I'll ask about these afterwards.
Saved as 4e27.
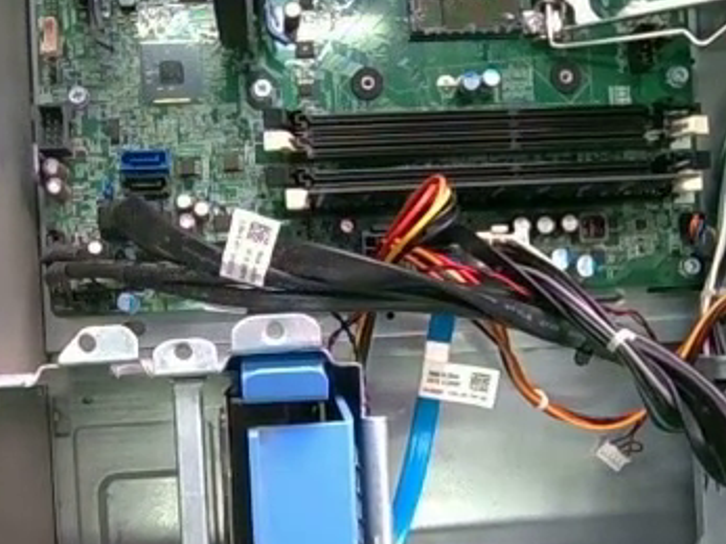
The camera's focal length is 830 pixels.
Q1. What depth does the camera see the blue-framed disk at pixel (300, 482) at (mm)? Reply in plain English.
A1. Estimated at 158 mm.

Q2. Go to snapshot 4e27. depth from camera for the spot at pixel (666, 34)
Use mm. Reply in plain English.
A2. The depth is 317 mm.

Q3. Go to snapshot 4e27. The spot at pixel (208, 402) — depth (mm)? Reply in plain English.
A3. 162 mm, roughly.

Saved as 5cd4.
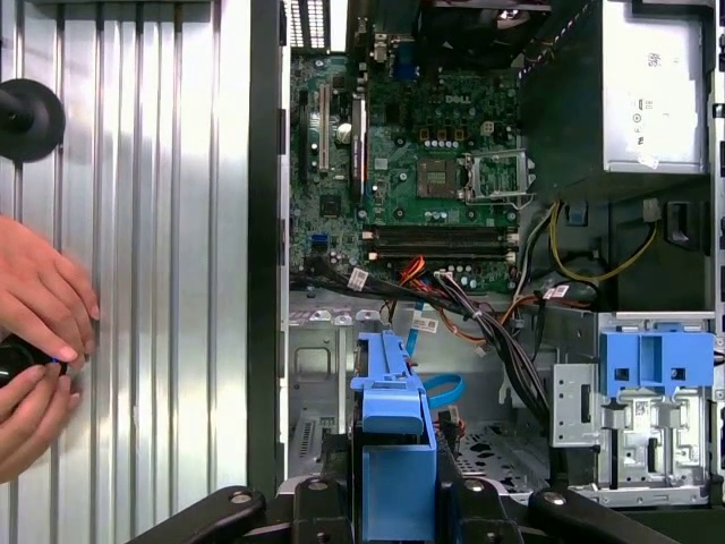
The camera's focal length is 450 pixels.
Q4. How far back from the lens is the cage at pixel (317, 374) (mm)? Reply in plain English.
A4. The cage at pixel (317, 374) sits about 470 mm away.

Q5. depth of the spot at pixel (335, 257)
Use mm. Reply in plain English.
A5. I'd say 455 mm.

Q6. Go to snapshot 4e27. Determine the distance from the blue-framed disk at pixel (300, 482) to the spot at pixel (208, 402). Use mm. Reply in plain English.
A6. Roughly 24 mm.

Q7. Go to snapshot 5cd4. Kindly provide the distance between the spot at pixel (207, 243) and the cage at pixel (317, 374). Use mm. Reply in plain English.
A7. Just about 178 mm.

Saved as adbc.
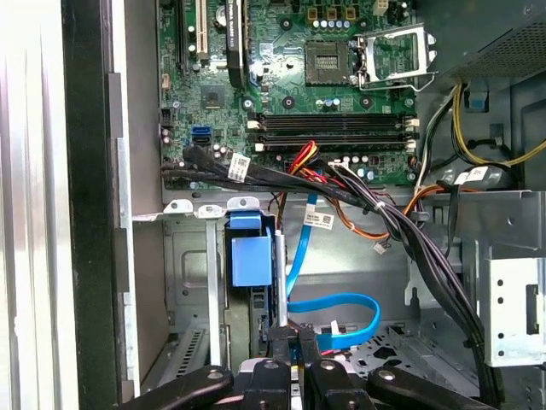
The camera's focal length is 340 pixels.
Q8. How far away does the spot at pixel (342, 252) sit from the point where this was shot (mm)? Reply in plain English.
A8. It's 344 mm away.

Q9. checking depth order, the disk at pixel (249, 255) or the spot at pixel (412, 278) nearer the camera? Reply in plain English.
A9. I'd say the disk at pixel (249, 255).

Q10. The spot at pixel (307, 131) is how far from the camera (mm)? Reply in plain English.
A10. The camera is 316 mm from the spot at pixel (307, 131).

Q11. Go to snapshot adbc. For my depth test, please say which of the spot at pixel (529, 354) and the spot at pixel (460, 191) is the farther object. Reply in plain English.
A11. The spot at pixel (460, 191) is farther.

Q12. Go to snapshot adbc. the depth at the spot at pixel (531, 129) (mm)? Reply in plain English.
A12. It's roughly 322 mm from the lens.

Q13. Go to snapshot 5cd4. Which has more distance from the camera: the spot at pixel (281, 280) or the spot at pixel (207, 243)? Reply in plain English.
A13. The spot at pixel (207, 243), it's more distant.

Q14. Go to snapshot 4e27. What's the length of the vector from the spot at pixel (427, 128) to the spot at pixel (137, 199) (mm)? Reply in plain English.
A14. 113 mm

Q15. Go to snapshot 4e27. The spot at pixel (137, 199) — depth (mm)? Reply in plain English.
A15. I'd estimate 250 mm.

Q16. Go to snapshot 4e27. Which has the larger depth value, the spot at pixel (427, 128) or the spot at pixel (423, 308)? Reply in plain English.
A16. Looks like the spot at pixel (427, 128).

